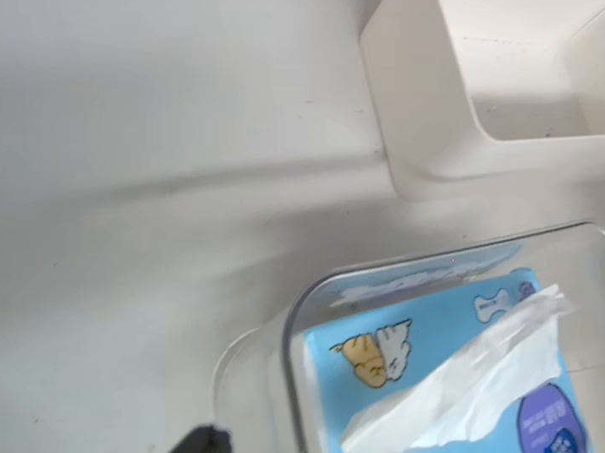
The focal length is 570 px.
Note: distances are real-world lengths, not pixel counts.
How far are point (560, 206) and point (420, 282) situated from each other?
19.1 centimetres

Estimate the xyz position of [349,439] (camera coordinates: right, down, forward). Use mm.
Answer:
(20, 69, 217)

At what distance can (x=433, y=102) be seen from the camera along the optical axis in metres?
0.302

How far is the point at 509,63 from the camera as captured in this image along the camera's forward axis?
1.404ft

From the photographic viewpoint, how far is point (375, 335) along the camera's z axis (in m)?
0.254

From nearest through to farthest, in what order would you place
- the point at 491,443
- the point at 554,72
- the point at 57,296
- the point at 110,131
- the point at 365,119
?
the point at 491,443, the point at 57,296, the point at 110,131, the point at 365,119, the point at 554,72

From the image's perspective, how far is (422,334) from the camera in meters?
0.264

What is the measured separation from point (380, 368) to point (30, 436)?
135 mm

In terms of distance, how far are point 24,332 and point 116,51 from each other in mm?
134

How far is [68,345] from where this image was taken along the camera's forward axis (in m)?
0.282

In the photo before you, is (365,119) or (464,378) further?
(365,119)

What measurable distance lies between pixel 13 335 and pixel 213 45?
0.541 feet

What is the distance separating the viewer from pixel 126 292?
0.966 ft

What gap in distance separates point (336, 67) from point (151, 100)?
11.2cm

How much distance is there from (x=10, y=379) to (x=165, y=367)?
0.181 feet

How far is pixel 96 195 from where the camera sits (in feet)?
0.992

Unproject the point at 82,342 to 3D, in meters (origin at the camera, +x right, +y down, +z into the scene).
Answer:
(-0.086, 0.042, 0.284)

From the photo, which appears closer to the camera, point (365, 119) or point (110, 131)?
point (110, 131)

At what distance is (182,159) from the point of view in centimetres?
32.0

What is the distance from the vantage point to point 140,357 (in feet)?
0.947

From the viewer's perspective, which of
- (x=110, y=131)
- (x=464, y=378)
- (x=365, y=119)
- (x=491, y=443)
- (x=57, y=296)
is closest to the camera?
(x=464, y=378)

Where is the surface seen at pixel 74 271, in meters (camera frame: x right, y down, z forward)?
(-0.093, 0.015, 0.291)

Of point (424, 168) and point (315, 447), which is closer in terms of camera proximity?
point (315, 447)
